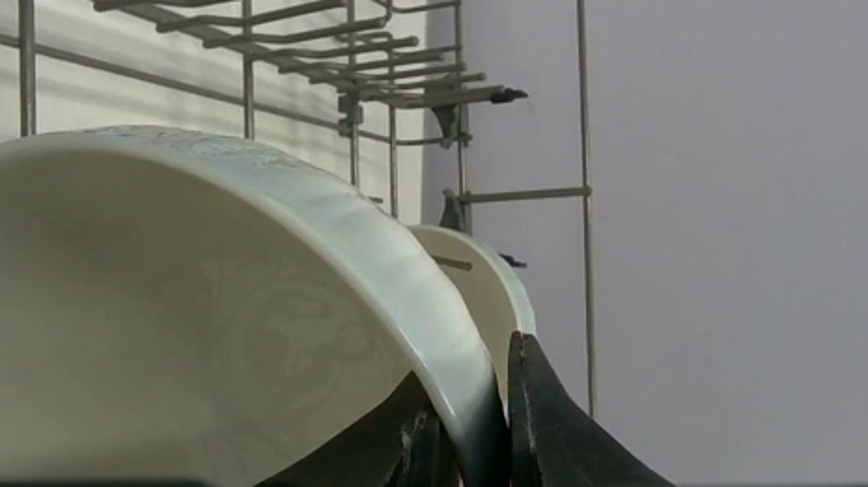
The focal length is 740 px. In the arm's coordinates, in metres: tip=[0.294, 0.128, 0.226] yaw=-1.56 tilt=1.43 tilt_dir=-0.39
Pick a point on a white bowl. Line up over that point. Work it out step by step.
White bowl: pixel (146, 301)
Where the gripper would land: (332, 361)
Error right in the image ≈ -0.021 m
Error up in the image ≈ 0.012 m
Image right, in the arm's axes = (cos(yaw), sin(yaw)) = (cos(-1.56), sin(-1.56)) = (0.011, -1.000)
Image up, in the arm's axes = (-sin(yaw), cos(yaw)) = (1.000, 0.011)
Move = error right · image right + error up · image up = -0.021 · (0.011, -1.000) + 0.012 · (1.000, 0.011) = (0.012, 0.021) m
Target = tip + move = (0.294, 0.128) + (0.012, 0.021) = (0.306, 0.149) m
Length of the move = √(0.012² + 0.021²) = 0.024 m
Lined up to begin with (within 0.02 m)? 0.024 ≥ 0.02, so no
